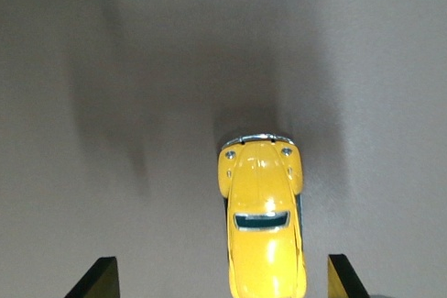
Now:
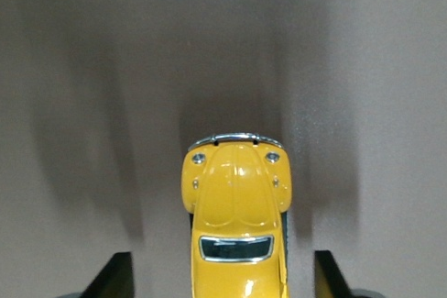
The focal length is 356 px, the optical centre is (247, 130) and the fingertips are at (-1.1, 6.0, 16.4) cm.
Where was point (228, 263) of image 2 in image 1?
[256, 231]
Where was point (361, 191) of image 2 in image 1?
[350, 170]
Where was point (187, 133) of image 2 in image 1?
[212, 127]
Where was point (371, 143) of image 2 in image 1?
[357, 131]
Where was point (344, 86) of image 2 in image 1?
[335, 86]
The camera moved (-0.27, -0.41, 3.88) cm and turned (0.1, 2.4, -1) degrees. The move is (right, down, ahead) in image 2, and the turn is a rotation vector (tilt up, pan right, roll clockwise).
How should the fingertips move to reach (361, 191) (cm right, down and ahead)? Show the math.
Same point in image 1: (350, 170)
Lens distortion: small
Without the rotation = (350, 170) rotated by (-0.1, -2.4, 1) degrees = (333, 172)
Shift in x = 333 - 361 = -28 px
Pixels from centre = 333 - 247 = 86 px
Depth = (focal length * move right - pixels from centre * move ahead) / shift = (356 * (-0.27) - 86 * 3.88) / (-28) = (-96.12 - 333.68) / (-28) = -429.8 / (-28) = 15.3 cm
Right of the camera = (x - centre x) * depth / focal length = (361 - 247) * 15.3 / 356 = 4.9 cm
Down from the camera = (y - centre y) * depth / focal length = (191 - 130) * 15.3 / 356 = 2.6 cm
From the fingertips = (right, down, depth) - fingertips = (4.9, 2.6, 15.3) - (-1.1, 6.0, 16.4) = (6.0, -3.4, -1.1) cm
Is that point where the fingertips would close? no
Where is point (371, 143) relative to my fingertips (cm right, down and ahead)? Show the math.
Same point in image 1: (357, 131)
Lens distortion: small
Without the rotation = (357, 131) rotated by (-0.1, -2.4, 1) degrees = (341, 133)
Shift in x = 341 - 371 = -30 px
Pixels from centre = 341 - 247 = 94 px
Depth = (focal length * move right - pixels from centre * move ahead) / shift = (356 * (-0.27) - 94 * 3.88) / (-30) = (-96.12 - 364.72) / (-30) = -460.84 / (-30) = 15.4 cm
Right of the camera = (x - centre x) * depth / focal length = (371 - 247) * 15.4 / 356 = 5.4 cm
Down from the camera = (y - centre y) * depth / focal length = (143 - 130) * 15.4 / 356 = 0.6 cm
From the fingertips = (right, down, depth) - fingertips = (5.4, 0.6, 15.4) - (-1.1, 6.0, 16.4) = (6.5, -5.4, -1.0) cm
Is that point where the fingertips would close? no
